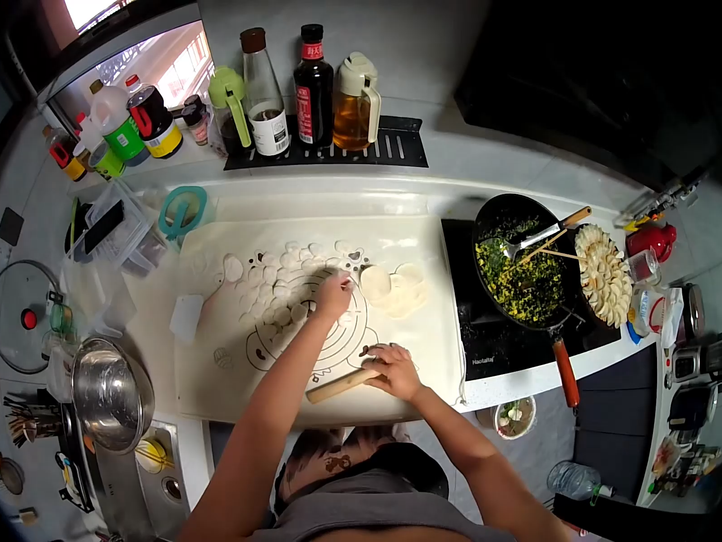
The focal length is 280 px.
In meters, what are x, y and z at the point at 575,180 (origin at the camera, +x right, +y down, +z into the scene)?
(0.799, -0.337, 0.760)

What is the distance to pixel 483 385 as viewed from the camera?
0.603m

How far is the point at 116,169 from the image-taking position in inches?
20.14

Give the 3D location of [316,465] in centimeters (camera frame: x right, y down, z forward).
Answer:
(-8.5, 37.9, 44.2)

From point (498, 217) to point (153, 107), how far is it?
887 millimetres

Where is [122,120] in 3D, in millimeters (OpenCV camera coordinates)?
(-582, -373, 410)

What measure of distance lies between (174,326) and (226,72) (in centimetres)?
57.5

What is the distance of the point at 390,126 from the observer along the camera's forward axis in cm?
53.2

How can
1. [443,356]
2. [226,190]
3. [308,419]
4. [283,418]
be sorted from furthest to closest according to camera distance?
1. [226,190]
2. [443,356]
3. [308,419]
4. [283,418]

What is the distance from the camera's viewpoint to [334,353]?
0.608m

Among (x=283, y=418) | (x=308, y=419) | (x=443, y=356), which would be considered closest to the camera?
(x=283, y=418)

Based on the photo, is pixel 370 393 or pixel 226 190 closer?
pixel 370 393

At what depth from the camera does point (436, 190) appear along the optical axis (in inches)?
28.92

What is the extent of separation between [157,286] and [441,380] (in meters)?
0.769

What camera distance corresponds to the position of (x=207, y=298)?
23.66 inches

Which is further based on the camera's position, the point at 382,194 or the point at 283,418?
the point at 382,194

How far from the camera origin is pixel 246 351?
0.583 meters

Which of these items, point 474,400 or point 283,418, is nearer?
point 283,418

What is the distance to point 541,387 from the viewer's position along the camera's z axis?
24.12 inches

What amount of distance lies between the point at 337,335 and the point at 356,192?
14.40 inches

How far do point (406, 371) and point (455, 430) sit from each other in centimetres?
17.4

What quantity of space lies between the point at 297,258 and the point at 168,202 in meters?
0.389

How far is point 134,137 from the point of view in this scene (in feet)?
1.533
